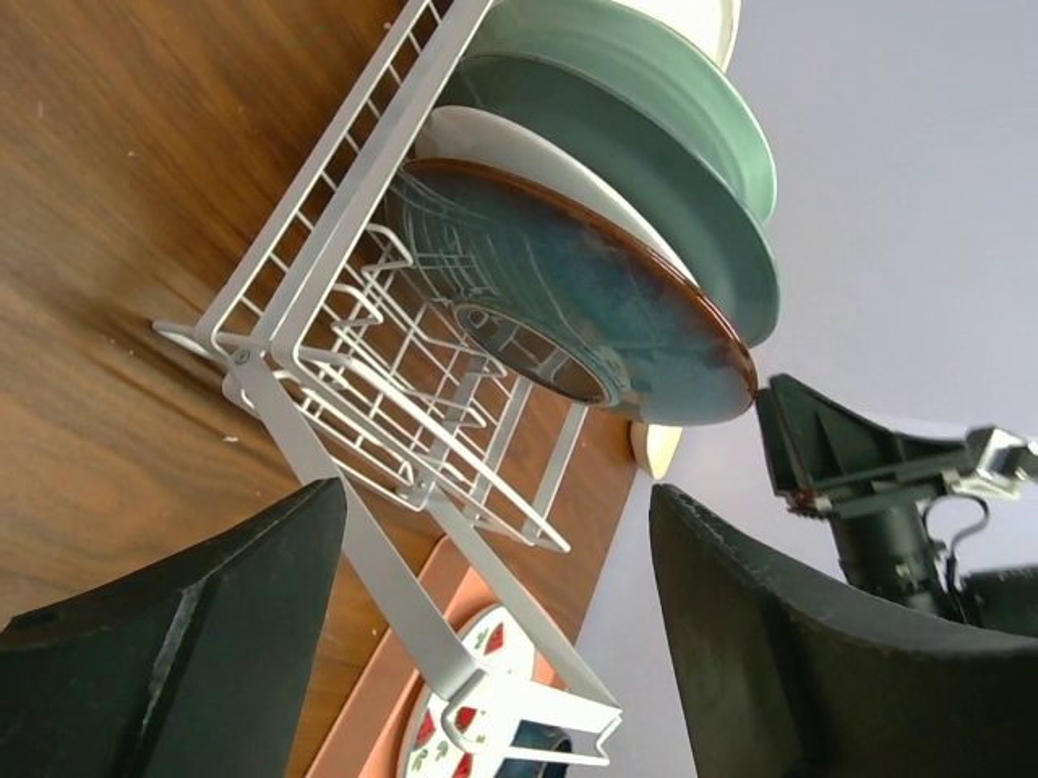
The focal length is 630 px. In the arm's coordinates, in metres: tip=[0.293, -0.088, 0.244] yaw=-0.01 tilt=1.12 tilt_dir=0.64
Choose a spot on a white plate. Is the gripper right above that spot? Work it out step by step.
White plate: pixel (459, 133)
Going straight down, the gripper lands at: (31, 375)
Offset right in the image ≈ 0.120 m
Offset up in the image ≈ 0.100 m
Image right, in the arm's axes = (cos(yaw), sin(yaw)) = (cos(-0.01), sin(-0.01)) = (1.000, -0.010)
Image up, in the arm's axes = (-sin(yaw), cos(yaw)) = (0.010, 1.000)
Move = offset right × image right + offset up × image up = 0.120 × (1.000, -0.010) + 0.100 × (0.010, 1.000) = (0.121, 0.099) m
Target = tip + move = (0.293, -0.088) + (0.121, 0.099) = (0.414, 0.011) m
Distance to move = √(0.121² + 0.099²) = 0.156 m
Lined up (within 0.02 m)? 0.156 ≥ 0.02, so no
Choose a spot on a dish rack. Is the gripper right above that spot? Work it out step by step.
Dish rack: pixel (354, 336)
Going straight down, the gripper lands at: (31, 375)
Offset right in the image ≈ 0.169 m
Offset up in the image ≈ -0.006 m, ignoring height (the point only appears above the landing spot because of the viewpoint)
Image right, in the arm's axes = (cos(yaw), sin(yaw)) = (cos(-0.01), sin(-0.01)) = (1.000, -0.010)
Image up, in the arm's axes = (-sin(yaw), cos(yaw)) = (0.010, 1.000)
Move = offset right × image right + offset up × image up = 0.169 × (1.000, -0.010) + (-0.006) × (0.010, 1.000) = (0.169, -0.008) m
Target = tip + move = (0.293, -0.088) + (0.169, -0.008) = (0.462, -0.096) m
Distance to move = √(0.169² + (-0.008)²) = 0.169 m
Lined up (within 0.02 m)? 0.169 ≥ 0.02, so no
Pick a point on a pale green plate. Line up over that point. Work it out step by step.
Pale green plate: pixel (618, 47)
Going straight down, the gripper lands at: (31, 375)
Offset right in the image ≈ 0.183 m
Offset up in the image ≈ 0.142 m
Image right, in the arm's axes = (cos(yaw), sin(yaw)) = (cos(-0.01), sin(-0.01)) = (1.000, -0.010)
Image up, in the arm's axes = (-sin(yaw), cos(yaw)) = (0.010, 1.000)
Move = offset right × image right + offset up × image up = 0.183 × (1.000, -0.010) + 0.142 × (0.010, 1.000) = (0.184, 0.140) m
Target = tip + move = (0.293, -0.088) + (0.184, 0.140) = (0.477, 0.052) m
Distance to move = √(0.184² + 0.140²) = 0.231 m
Lined up before moving (within 0.02 m)? 0.231 ≥ 0.02, so no
